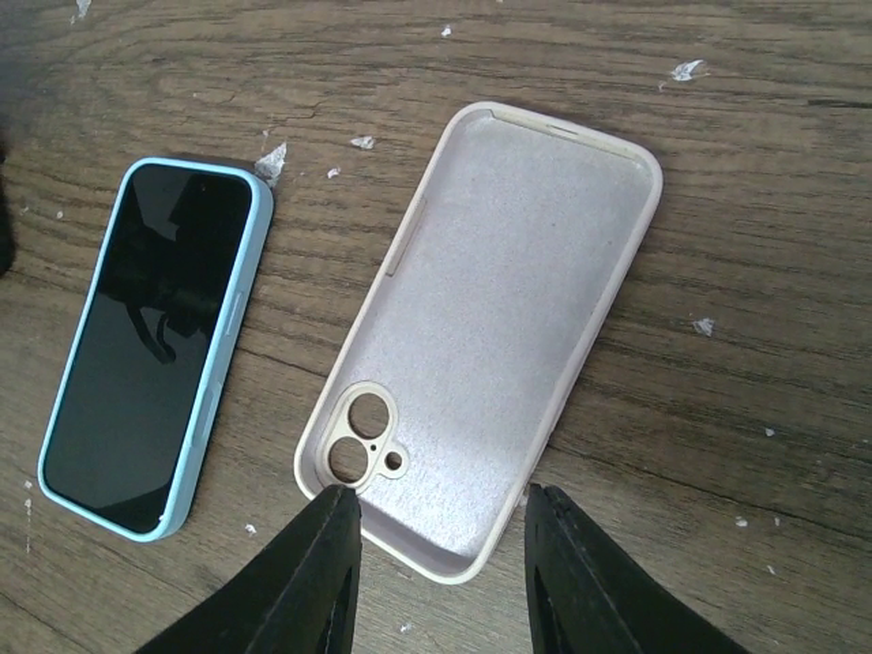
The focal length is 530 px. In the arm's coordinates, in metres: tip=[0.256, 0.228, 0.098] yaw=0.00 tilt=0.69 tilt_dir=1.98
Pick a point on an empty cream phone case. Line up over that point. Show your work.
Empty cream phone case: pixel (491, 329)
Where the gripper would land: (521, 479)
Error right in the image ≈ -0.009 m
Error up in the image ≈ 0.050 m
Image right, in the arm's axes = (cos(yaw), sin(yaw)) = (cos(0.00), sin(0.00)) = (1.000, 0.000)
Image up, in the arm's axes = (-sin(yaw), cos(yaw)) = (0.000, 1.000)
Move = error right · image right + error up · image up = -0.009 · (1.000, 0.000) + 0.050 · (0.000, 1.000) = (-0.009, 0.050) m
Goal = tip + move = (0.256, 0.228) + (-0.009, 0.050) = (0.247, 0.278) m
Length of the move = √((-0.009)² + 0.050²) = 0.051 m
Already lined up (within 0.02 m)? 0.051 ≥ 0.02, so no
